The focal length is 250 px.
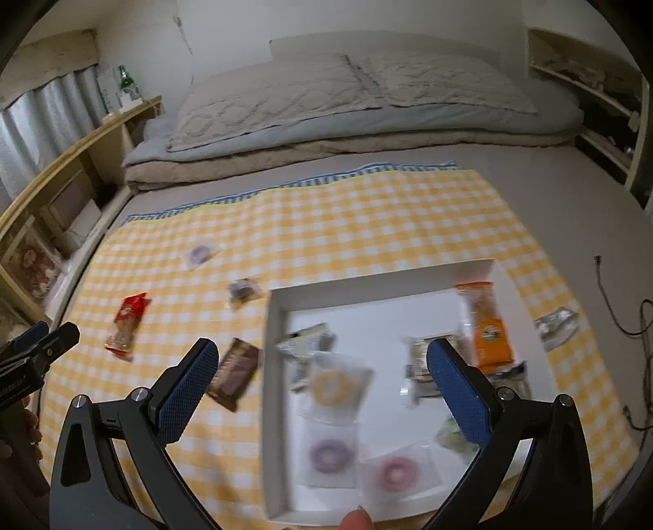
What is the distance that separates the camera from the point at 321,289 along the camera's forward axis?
303 mm

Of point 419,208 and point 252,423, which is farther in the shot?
point 419,208

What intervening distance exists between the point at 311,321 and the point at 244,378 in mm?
110

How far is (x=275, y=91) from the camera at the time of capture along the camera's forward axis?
647 millimetres

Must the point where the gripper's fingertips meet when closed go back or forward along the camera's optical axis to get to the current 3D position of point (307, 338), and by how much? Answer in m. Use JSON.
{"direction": "forward", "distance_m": 0.142}

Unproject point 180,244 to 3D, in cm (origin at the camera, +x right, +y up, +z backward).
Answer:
(-28.9, 5.1, -45.9)

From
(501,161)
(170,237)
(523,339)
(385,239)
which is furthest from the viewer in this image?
(501,161)

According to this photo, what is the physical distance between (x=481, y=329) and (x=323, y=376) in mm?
188

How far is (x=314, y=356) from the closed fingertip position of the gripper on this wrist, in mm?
142

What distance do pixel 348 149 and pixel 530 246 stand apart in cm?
53.3

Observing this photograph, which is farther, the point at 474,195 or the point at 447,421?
the point at 474,195

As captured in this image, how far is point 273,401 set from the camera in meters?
0.229

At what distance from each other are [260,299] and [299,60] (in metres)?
0.932

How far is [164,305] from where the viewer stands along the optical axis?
358 mm

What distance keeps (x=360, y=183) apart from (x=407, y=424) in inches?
17.38

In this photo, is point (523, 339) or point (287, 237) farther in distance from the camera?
point (287, 237)

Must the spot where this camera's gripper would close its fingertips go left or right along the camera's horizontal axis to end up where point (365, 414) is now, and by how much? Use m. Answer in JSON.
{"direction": "right", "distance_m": 0.045}

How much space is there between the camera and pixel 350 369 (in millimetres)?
253

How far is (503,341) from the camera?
0.223 metres

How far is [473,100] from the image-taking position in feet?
1.919

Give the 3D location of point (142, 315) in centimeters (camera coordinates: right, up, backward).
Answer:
(-30.5, -8.0, -34.4)

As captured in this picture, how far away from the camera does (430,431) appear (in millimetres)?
201

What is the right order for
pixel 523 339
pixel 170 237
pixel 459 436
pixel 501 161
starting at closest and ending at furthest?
pixel 459 436
pixel 523 339
pixel 170 237
pixel 501 161

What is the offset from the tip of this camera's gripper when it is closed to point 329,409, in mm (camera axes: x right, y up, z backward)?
(7, -111, -104)

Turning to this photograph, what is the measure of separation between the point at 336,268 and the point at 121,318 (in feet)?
1.204

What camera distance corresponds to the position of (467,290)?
11.41 inches

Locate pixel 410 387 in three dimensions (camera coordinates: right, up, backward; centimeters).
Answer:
(9.7, -12.8, -23.9)
